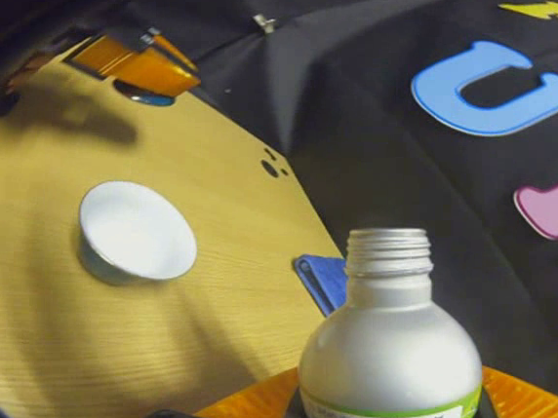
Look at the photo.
Which one is closer up, the spot at (262,373) or the spot at (534,244)? -> the spot at (262,373)
From the camera's point of view, is the spot at (478,170) or the tilted bottle at (388,380) farther away? -> the spot at (478,170)
Tell me whether the spot at (313,105) is closer to the camera than the spot at (450,268). True or false? -> false
Tell which is farther away: the spot at (259,232) or the spot at (310,175). -> the spot at (310,175)
How far off is the spot at (259,232) from the tilted bottle at (388,380)? -> 13.9 inches
